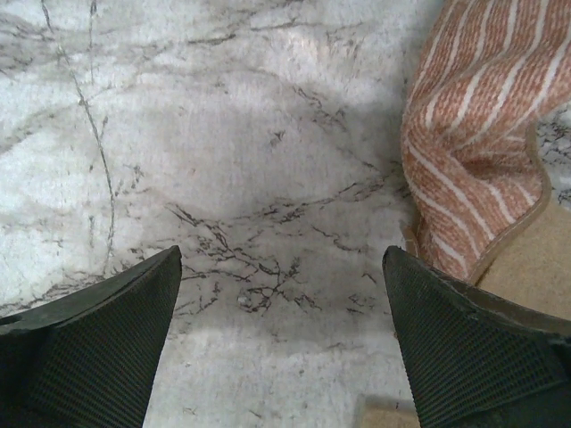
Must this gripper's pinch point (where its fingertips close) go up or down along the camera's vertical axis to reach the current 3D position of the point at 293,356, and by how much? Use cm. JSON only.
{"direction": "down", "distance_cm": 5.2}

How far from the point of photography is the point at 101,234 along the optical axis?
0.188 meters

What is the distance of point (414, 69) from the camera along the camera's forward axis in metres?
0.227

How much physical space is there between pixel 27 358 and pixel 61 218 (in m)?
0.152

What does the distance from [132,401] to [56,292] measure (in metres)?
0.106

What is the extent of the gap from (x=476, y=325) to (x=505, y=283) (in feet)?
0.405

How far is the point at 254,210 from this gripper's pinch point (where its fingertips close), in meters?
0.053

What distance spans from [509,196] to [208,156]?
6.30 inches

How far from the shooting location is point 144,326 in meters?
0.111

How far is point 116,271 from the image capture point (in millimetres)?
183

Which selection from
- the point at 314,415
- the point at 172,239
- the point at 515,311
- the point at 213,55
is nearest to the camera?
the point at 515,311

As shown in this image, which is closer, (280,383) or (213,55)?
(280,383)

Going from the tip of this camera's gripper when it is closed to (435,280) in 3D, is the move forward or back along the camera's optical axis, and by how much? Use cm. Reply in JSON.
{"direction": "back", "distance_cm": 4.5}

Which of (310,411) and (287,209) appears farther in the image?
(287,209)

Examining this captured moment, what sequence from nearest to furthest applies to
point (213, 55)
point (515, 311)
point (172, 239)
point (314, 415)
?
point (515, 311) < point (314, 415) < point (172, 239) < point (213, 55)

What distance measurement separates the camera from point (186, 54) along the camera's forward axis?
0.730ft

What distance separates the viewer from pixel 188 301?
18.0 cm

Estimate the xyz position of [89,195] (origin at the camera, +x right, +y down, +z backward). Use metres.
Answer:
(-0.110, -0.011, -0.193)

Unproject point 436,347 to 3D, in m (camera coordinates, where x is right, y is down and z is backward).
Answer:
(0.042, 0.037, -0.098)

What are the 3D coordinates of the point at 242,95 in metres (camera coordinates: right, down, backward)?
(-0.028, -0.074, -0.216)

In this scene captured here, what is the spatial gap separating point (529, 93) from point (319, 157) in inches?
4.11

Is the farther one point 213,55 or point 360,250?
point 213,55

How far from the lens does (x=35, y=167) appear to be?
196mm

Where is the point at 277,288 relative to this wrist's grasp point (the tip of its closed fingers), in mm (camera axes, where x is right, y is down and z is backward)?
(1, 20, -36)

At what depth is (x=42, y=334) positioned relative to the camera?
6.5 centimetres

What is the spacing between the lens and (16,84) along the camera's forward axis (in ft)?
0.690

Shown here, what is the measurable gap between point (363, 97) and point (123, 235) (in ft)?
0.538
